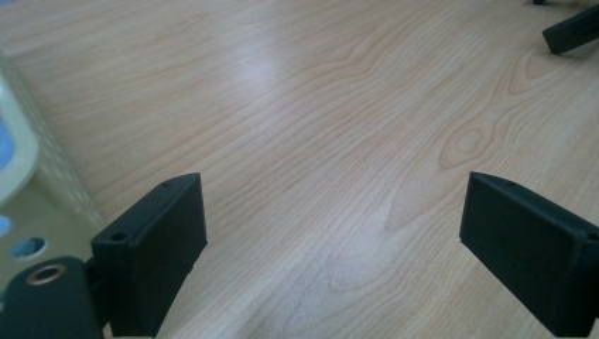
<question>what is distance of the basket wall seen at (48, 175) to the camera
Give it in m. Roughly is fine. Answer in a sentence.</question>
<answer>The distance from the camera to the basket wall seen at (48, 175) is 0.09 m.</answer>
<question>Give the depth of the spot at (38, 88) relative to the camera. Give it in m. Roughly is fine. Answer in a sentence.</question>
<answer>The z-distance from the camera to the spot at (38, 88) is 0.24 m.</answer>
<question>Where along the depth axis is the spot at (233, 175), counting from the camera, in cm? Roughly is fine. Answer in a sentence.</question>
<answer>Measured from the camera, the spot at (233, 175) is 18 cm away.</answer>
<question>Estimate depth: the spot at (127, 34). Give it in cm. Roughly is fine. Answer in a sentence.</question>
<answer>The range from the camera to the spot at (127, 34) is 29 cm.</answer>
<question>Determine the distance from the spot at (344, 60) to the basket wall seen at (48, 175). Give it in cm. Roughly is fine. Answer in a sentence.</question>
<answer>From the spot at (344, 60) to the basket wall seen at (48, 175) it is 22 cm.</answer>
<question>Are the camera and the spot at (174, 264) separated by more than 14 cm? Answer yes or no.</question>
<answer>No</answer>
